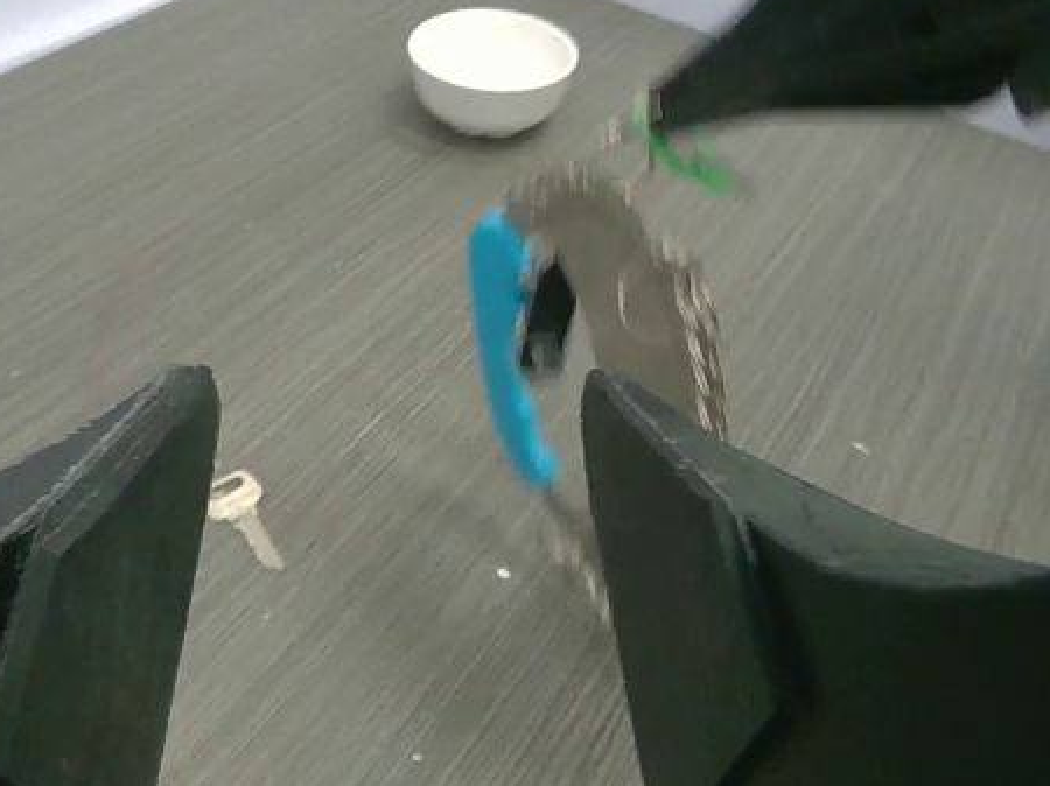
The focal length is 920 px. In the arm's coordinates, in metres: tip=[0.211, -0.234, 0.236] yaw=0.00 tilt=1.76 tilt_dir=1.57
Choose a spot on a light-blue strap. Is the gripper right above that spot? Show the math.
Light-blue strap: at (498, 248)
Spot straight below the gripper: below the image
Offset right in the image: about 0.031 m
Offset up in the image: about 0.123 m
Image right, in the arm's axes = (cos(yaw), sin(yaw)) = (cos(0.00), sin(0.00)) = (1.000, 0.000)
Image up, in the arm's axes = (-sin(yaw), cos(yaw)) = (0.000, 1.000)
Move = offset right * image right + offset up * image up = 0.031 * (1.000, 0.000) + 0.123 * (0.000, 1.000) = (0.031, 0.123) m
Goal = tip + move = (0.211, -0.234) + (0.031, 0.123) = (0.242, -0.111) m
Distance to move = sqrt(0.031^2 + 0.123^2) = 0.127 m
Lined up (within 0.02 m)? 0.127 >= 0.02, so no
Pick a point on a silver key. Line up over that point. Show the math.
Silver key: at (234, 493)
Spot straight below the gripper: below the image
Offset right in the image: about -0.070 m
Offset up in the image: about 0.144 m
Image right, in the arm's axes = (cos(yaw), sin(yaw)) = (cos(0.00), sin(0.00)) = (1.000, 0.000)
Image up, in the arm's axes = (-sin(yaw), cos(yaw)) = (0.000, 1.000)
Move = offset right * image right + offset up * image up = -0.070 * (1.000, 0.000) + 0.144 * (0.000, 1.000) = (-0.070, 0.144) m
Goal = tip + move = (0.211, -0.234) + (-0.070, 0.144) = (0.141, -0.090) m
Distance to move = sqrt((-0.070)^2 + 0.144^2) = 0.160 m
Lined up before moving (within 0.02 m)? 0.160 >= 0.02, so no
